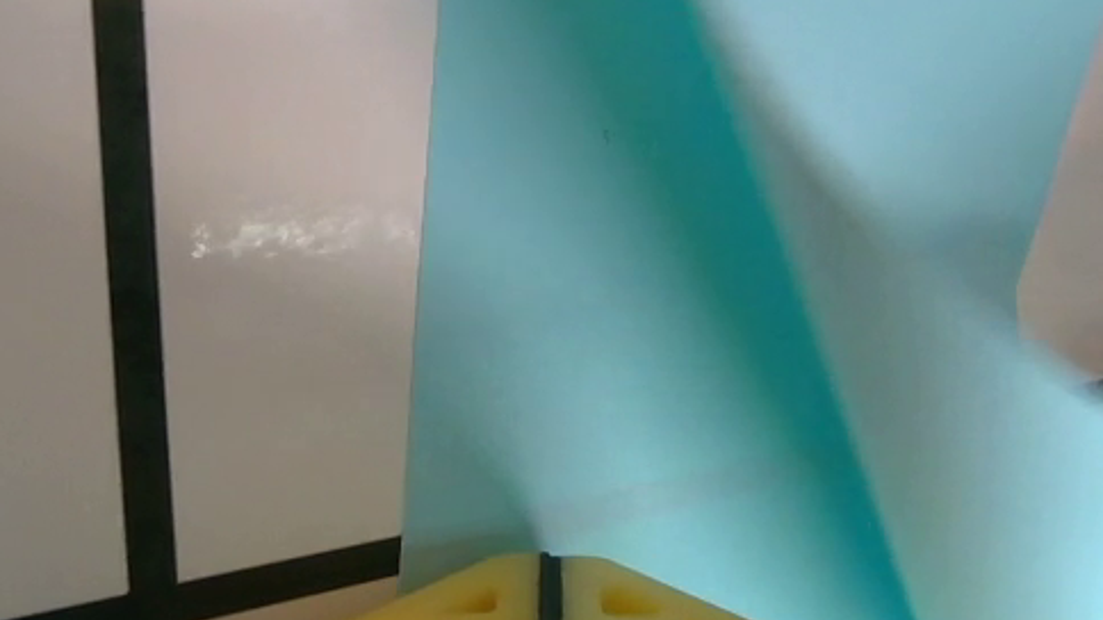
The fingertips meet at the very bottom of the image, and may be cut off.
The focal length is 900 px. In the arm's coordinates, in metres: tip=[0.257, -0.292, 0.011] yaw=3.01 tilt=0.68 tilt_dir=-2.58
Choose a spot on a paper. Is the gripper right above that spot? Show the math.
Paper: pixel (725, 176)
Where the gripper would land: (535, 589)
Offset right in the picture ≈ 0.024 m
Offset up in the picture ≈ 0.045 m
Picture right, in the arm's axes = (cos(yaw), sin(yaw)) = (cos(3.01), sin(3.01)) = (-0.991, 0.131)
Picture up, in the arm's axes = (-sin(yaw), cos(yaw)) = (-0.131, -0.991)
Move = offset right · picture right + offset up · picture up = 0.024 · (-0.991, 0.131) + 0.045 · (-0.131, -0.991) = (-0.030, -0.041) m
New position = tip + move = (0.257, -0.292) + (-0.030, -0.041) = (0.227, -0.333) m
Distance to move = √((-0.030)² + (-0.041)²) = 0.051 m
Lined up (within 0.02 m)? 0.051 ≥ 0.02, so no
